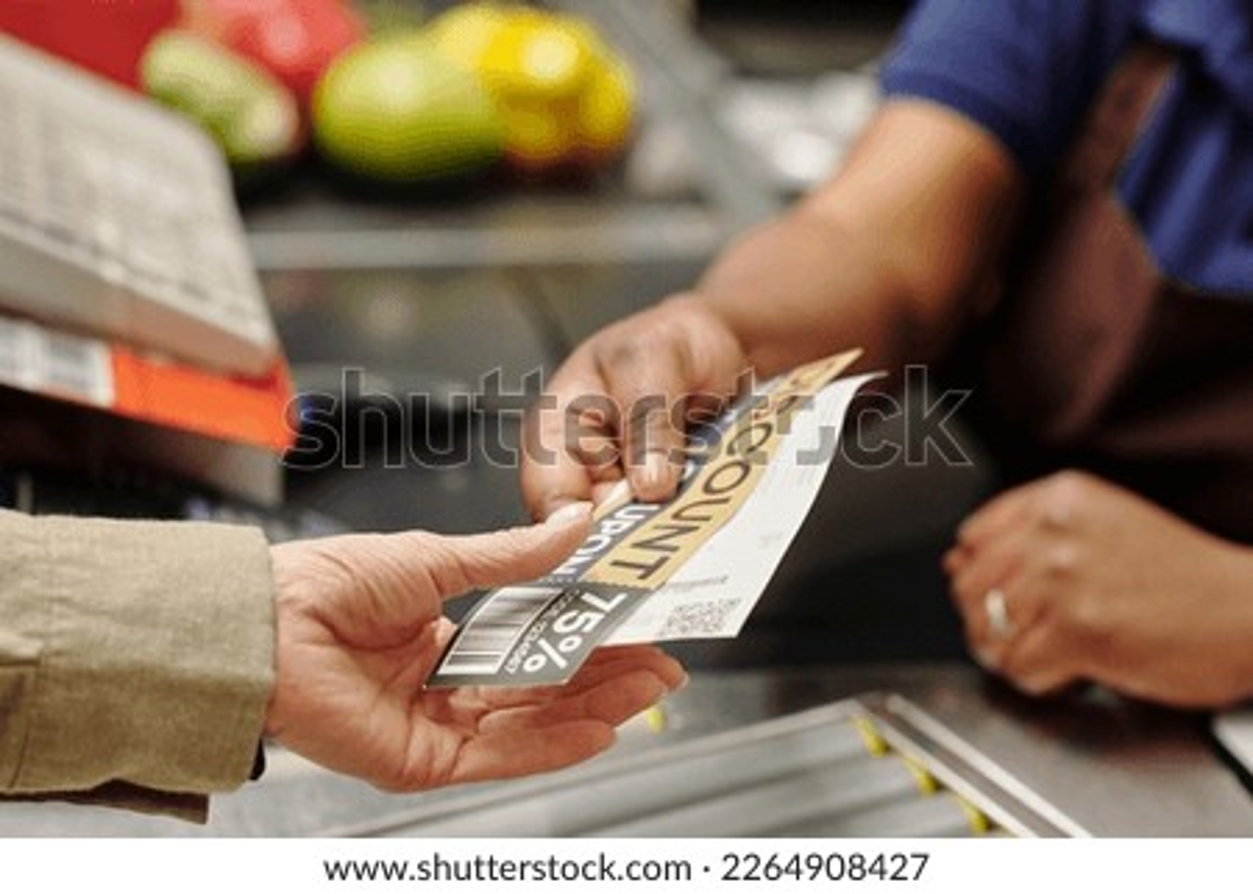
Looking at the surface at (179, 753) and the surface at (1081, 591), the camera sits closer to the surface at (179, 753).
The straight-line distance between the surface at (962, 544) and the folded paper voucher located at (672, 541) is 35.0 cm.
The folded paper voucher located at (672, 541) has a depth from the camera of 94.9 cm.
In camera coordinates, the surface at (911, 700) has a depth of 118.4 cm.
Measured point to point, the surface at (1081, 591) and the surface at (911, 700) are 9.2 cm apart.
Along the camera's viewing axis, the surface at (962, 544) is 126.9 cm out.
